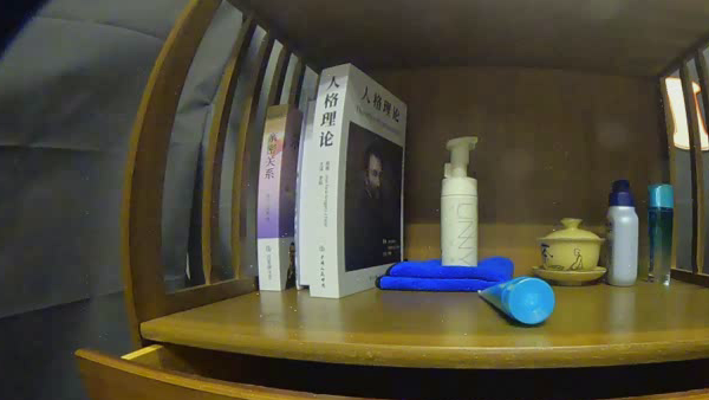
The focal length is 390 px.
Point to the blue tube.
=> (x=519, y=298)
Find the white pump bottle. Give the pixel, then the depth in inches.
=> (x=459, y=204), 16.8 inches
How long would a straight line from the yellow lidded ceramic cup at (x=571, y=249) to the surface at (x=438, y=110) be?
=> Around 12.3 inches.
Give a pixel on a folded blue cloth, and its distance along the optical axis in inches.
=> (x=444, y=273), 14.9 inches
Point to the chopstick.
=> The camera can't see the chopstick from here.
